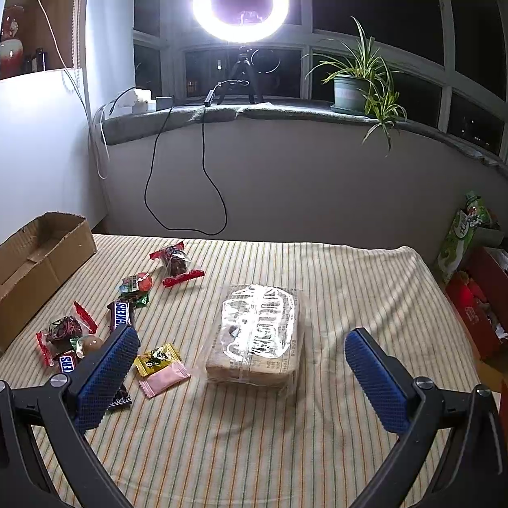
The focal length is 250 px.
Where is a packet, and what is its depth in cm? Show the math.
Location: (173, 258)
Opposite edges: (167, 246), (185, 281)
Size in pixels = sqrt((185 - 167)^2 + (281 - 246)^2) = 39 px
Physical size: about 5.3 cm
Distance = focal length * physical size / size in pixels = 250 * 5.3 / 39 = 34.0 cm
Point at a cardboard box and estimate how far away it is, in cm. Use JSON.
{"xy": [66, 245], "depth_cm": 31.3}
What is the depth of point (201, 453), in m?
0.159
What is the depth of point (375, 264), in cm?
33.9
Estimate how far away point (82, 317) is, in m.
0.250
